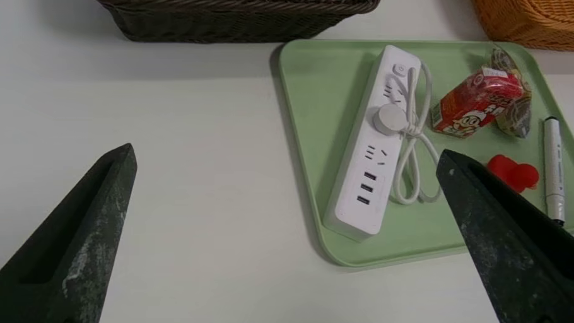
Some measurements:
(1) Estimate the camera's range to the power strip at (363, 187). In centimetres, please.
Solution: The power strip at (363, 187) sits about 39.5 centimetres away.
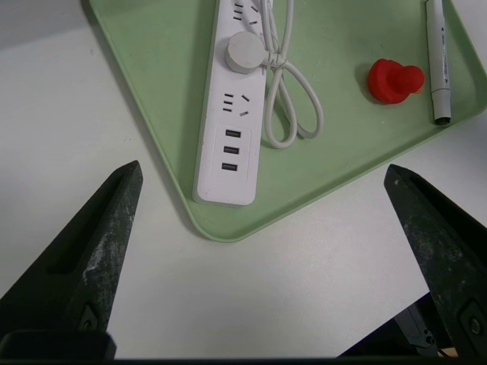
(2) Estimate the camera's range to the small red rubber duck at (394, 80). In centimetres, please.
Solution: The small red rubber duck at (394, 80) sits about 32.1 centimetres away.
